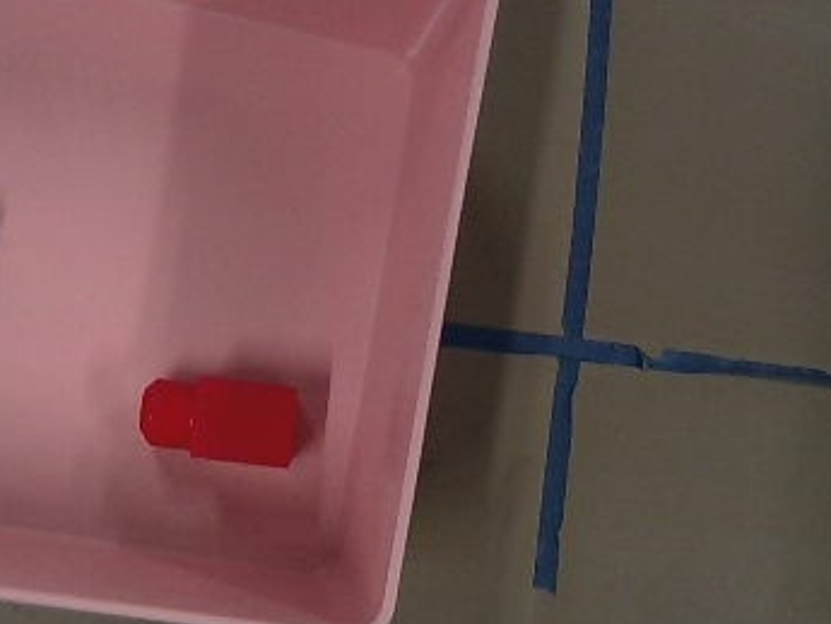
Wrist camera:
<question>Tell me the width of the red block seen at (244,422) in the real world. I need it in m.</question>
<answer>Roughly 0.031 metres.</answer>
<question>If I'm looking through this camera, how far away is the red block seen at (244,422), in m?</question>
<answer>Roughly 0.433 metres.</answer>
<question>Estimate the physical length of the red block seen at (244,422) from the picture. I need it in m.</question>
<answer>Roughly 0.062 metres.</answer>
